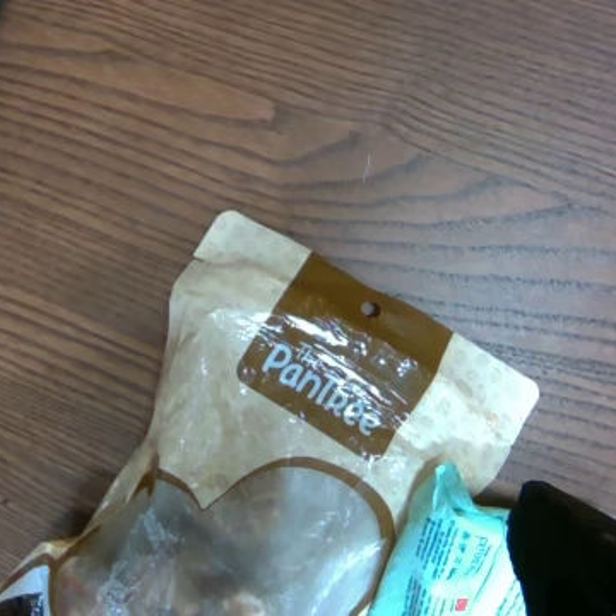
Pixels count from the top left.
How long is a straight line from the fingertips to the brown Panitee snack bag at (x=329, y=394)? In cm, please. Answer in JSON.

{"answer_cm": 13.4}

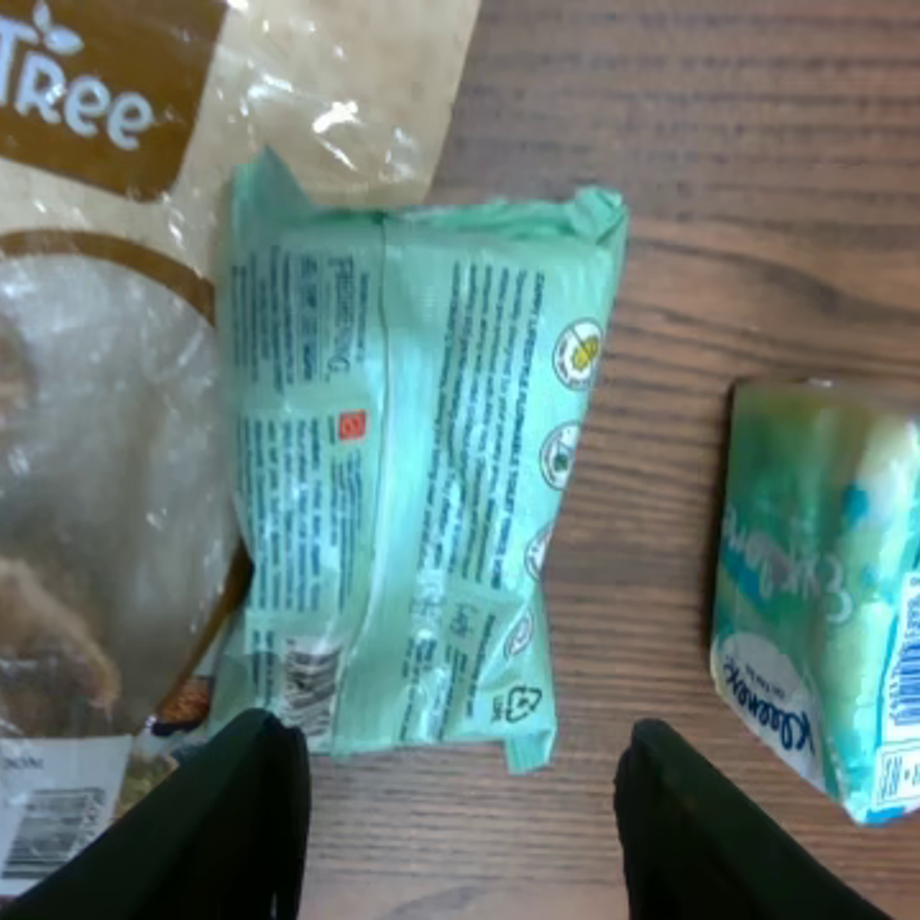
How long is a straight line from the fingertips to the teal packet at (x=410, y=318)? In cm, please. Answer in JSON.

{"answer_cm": 7.5}

